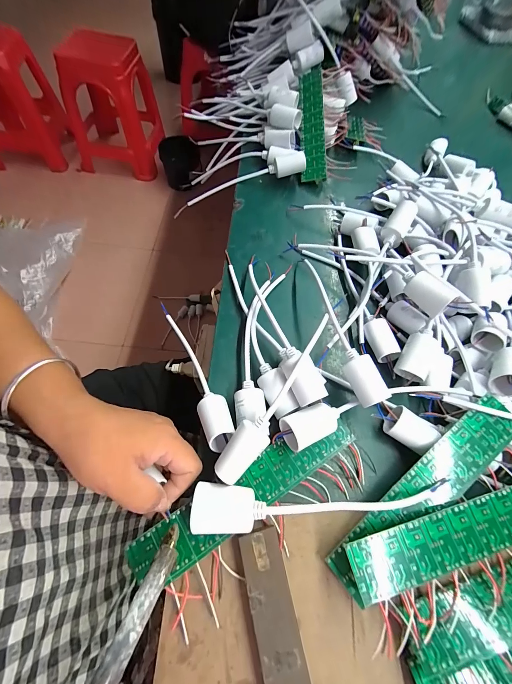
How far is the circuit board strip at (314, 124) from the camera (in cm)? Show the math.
Endpoints: (311, 69), (313, 183)
Actual size ≈ 17.9 cm
Size in pixels = √((313 − 311)² + (183 − 69)²) = 114 px
Focal length ≈ 290 px
Distance from the camera = focal length × actual size ÷ size in pixels = 290 × 17.9 ÷ 114 = 45.5 cm
